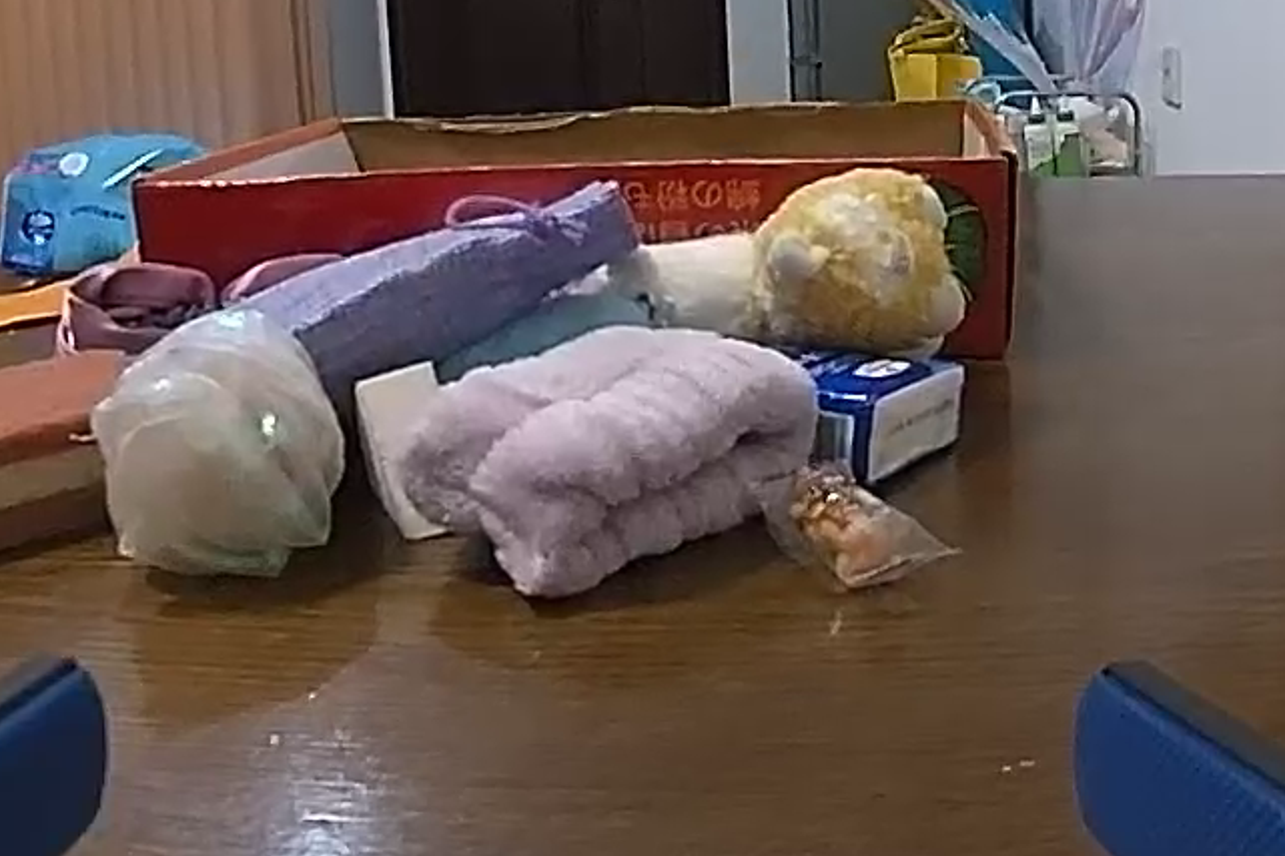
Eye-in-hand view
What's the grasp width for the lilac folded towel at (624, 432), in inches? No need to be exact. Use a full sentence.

A grasp on the lilac folded towel at (624, 432) requires a jaw opening of about 2 inches.

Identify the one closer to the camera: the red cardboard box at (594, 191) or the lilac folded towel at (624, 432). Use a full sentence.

Between the red cardboard box at (594, 191) and the lilac folded towel at (624, 432), the lens is nearest to the lilac folded towel.

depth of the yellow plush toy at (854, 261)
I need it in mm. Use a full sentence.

Relative to the camera, the yellow plush toy at (854, 261) sits at a depth of 410 millimeters.

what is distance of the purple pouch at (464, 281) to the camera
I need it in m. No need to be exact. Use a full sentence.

Relative to the camera, the purple pouch at (464, 281) sits at a depth of 0.40 meters.

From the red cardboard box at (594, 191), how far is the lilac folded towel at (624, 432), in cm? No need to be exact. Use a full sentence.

The red cardboard box at (594, 191) and the lilac folded towel at (624, 432) sit about 11 centimeters from each other.

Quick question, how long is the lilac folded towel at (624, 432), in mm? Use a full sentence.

At full length, the lilac folded towel at (624, 432) measures close to 100 millimeters.

